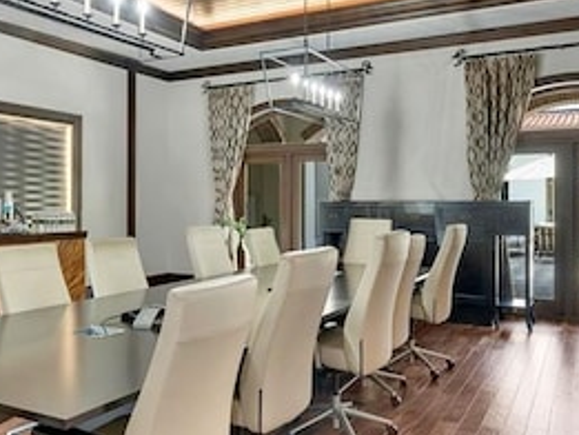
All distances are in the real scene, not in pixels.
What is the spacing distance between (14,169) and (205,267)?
277cm

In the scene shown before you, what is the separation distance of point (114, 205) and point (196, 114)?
5.48ft

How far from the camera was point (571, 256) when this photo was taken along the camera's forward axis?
629 centimetres

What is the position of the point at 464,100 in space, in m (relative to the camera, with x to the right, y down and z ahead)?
(1.88, -1.25, 6.44)

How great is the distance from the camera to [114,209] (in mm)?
7456

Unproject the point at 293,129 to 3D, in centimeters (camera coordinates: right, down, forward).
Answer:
(6, -115, 786)

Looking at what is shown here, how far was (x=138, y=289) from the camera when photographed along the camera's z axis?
4038mm

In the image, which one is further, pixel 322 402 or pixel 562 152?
pixel 562 152

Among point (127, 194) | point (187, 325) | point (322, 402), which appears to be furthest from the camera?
point (127, 194)

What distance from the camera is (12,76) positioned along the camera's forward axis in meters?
6.12

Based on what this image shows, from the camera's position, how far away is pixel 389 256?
10.6ft

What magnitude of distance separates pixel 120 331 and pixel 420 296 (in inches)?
101

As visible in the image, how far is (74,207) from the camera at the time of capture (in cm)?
688

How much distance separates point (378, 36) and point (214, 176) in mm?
2792

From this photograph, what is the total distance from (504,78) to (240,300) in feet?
17.2

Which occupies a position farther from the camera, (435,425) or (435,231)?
(435,231)

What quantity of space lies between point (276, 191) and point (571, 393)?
475 centimetres

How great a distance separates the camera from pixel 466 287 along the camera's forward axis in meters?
6.20

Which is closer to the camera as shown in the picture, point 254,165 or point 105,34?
point 105,34

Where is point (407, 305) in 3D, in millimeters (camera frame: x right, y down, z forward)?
(751, 559, 3838)

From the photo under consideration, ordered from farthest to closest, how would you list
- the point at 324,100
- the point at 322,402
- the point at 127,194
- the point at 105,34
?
the point at 127,194 → the point at 324,100 → the point at 322,402 → the point at 105,34

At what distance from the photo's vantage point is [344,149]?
698 cm

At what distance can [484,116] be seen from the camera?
6248mm
